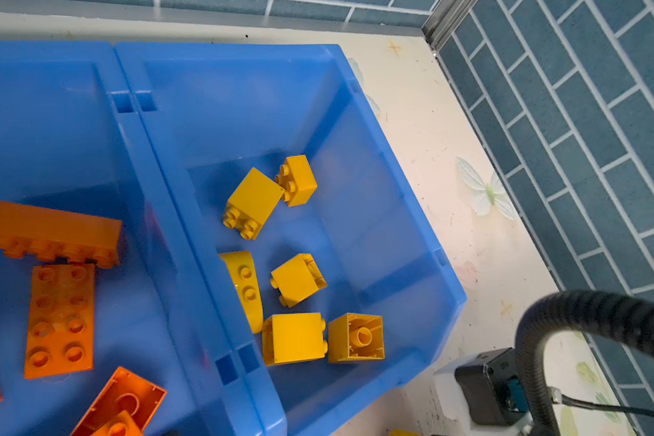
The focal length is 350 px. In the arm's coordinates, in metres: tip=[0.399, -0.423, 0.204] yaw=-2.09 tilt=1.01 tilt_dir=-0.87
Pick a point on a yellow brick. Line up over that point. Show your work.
Yellow brick: pixel (291, 331)
Where the gripper would land: (276, 427)
Error right in the picture ≈ 0.030 m
Error up in the picture ≈ 0.056 m
Picture right, in the arm's axes = (cos(yaw), sin(yaw)) = (cos(-2.09), sin(-2.09)) = (-0.496, -0.868)
Picture up, in the arm's axes = (-sin(yaw), cos(yaw)) = (0.868, -0.496)
Move = error right · picture right + error up · picture up = 0.030 · (-0.496, -0.868) + 0.056 · (0.868, -0.496) = (0.034, -0.054) m
Goal = tip + move = (0.399, -0.423) + (0.034, -0.054) = (0.433, -0.477) m
Distance to move = √(0.034² + (-0.054)²) = 0.064 m
Lined up before moving (within 0.02 m)? 0.064 ≥ 0.02, so no
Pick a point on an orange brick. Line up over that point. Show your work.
Orange brick: pixel (48, 232)
Where the gripper would land: (276, 427)
Error right in the picture ≈ -0.125 m
Error up in the picture ≈ 0.098 m
Picture right, in the arm's axes = (cos(yaw), sin(yaw)) = (cos(-2.09), sin(-2.09)) = (-0.496, -0.868)
Picture up, in the arm's axes = (-sin(yaw), cos(yaw)) = (0.868, -0.496)
Move = error right · picture right + error up · picture up = -0.125 · (-0.496, -0.868) + 0.098 · (0.868, -0.496) = (0.147, 0.060) m
Goal = tip + move = (0.399, -0.423) + (0.147, 0.060) = (0.546, -0.363) m
Distance to move = √(0.147² + 0.060²) = 0.159 m
Lined up before moving (within 0.02 m)? 0.159 ≥ 0.02, so no
